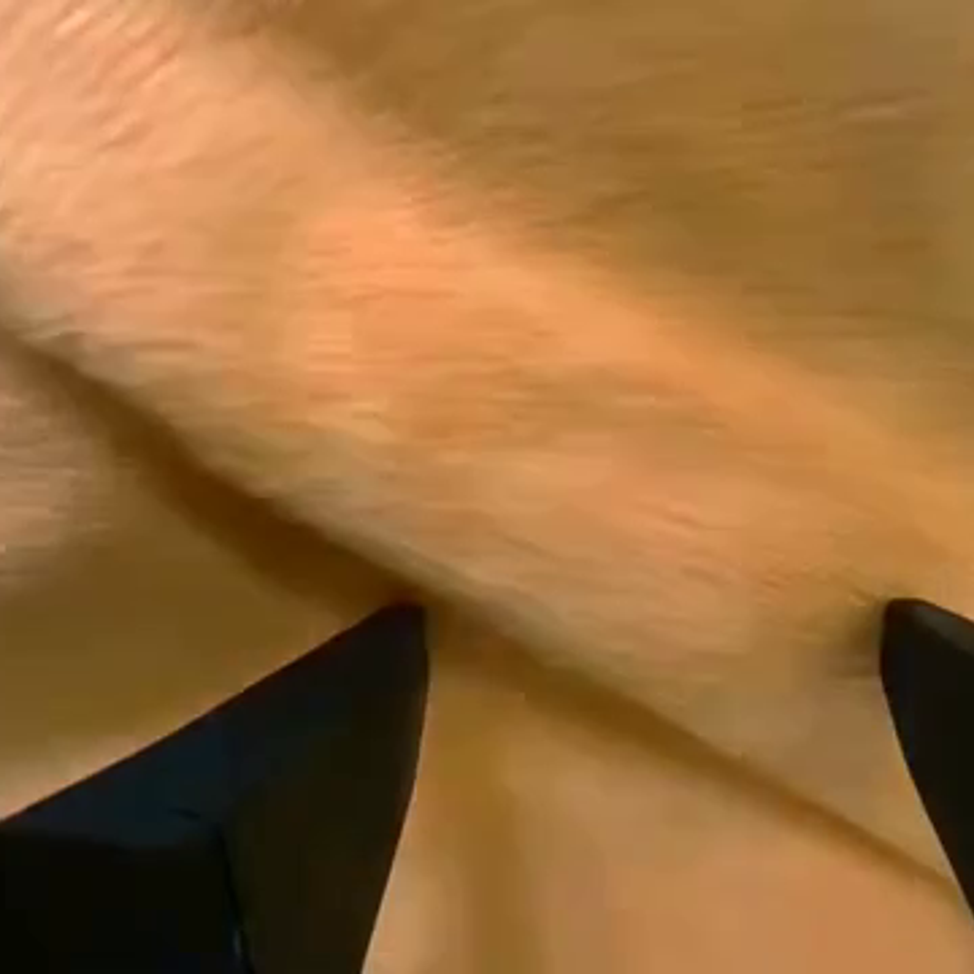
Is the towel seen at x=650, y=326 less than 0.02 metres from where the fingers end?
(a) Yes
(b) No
(b) No
